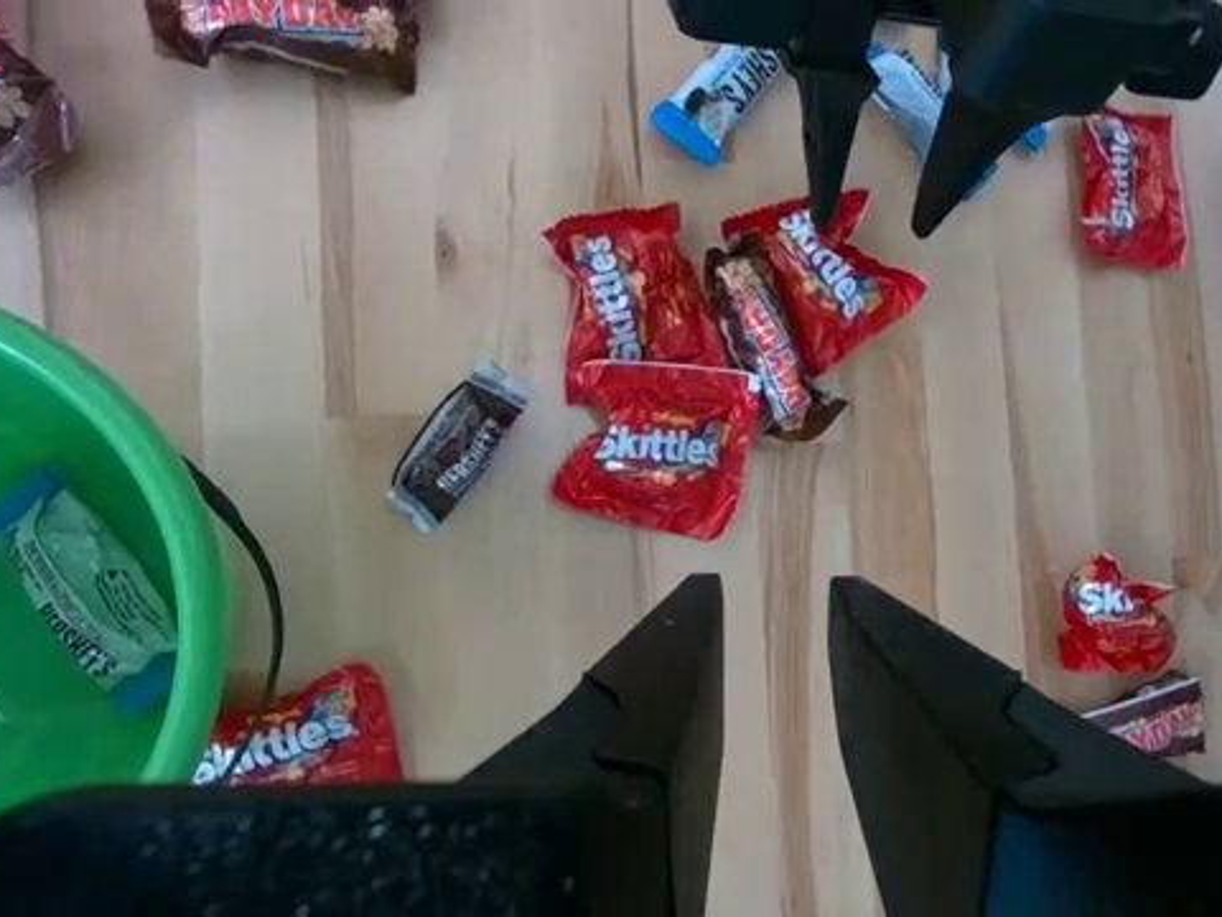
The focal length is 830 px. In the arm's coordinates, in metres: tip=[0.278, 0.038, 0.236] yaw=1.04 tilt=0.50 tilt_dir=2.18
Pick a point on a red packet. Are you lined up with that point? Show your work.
Red packet: at (642, 319)
Spot straight below the gripper: (602, 571)
Gap right in the picture ~ 0.015 m
Gap up in the picture ~ 0.104 m
Picture right, in the arm's axes = (cos(yaw), sin(yaw)) = (cos(1.04), sin(1.04)) = (0.506, 0.862)
Picture up, in the arm's axes = (-sin(yaw), cos(yaw)) = (-0.862, 0.506)
Move = gap right * picture right + gap up * picture up = 0.015 * (0.506, 0.862) + 0.104 * (-0.862, 0.506) = (-0.082, 0.066) m
Goal = tip + move = (0.278, 0.038) + (-0.082, 0.066) = (0.196, 0.104) m
Length of the move = sqrt((-0.082)**2 + 0.066**2) = 0.105 m
Lined up (within 0.02 m)? 0.105 >= 0.02, so no
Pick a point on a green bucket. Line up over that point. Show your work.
Green bucket: at (11, 729)
Spot straight below the gripper: (602, 571)
Gap right in the picture ~ -0.202 m
Gap up in the picture ~ -0.053 m
Picture right, in the arm's axes = (cos(yaw), sin(yaw)) = (cos(1.04), sin(1.04)) = (0.506, 0.862)
Picture up, in the arm's axes = (-sin(yaw), cos(yaw)) = (-0.862, 0.506)
Move = gap right * picture right + gap up * picture up = -0.202 * (0.506, 0.862) + (-0.053) * (-0.862, 0.506) = (-0.057, -0.201) m
Goal = tip + move = (0.278, 0.038) + (-0.057, -0.201) = (0.221, -0.163) m
Length of the move = sqrt((-0.057)**2 + (-0.201)**2) = 0.209 m
Lined up before the move (within 0.02 m)? 0.209 >= 0.02, so no
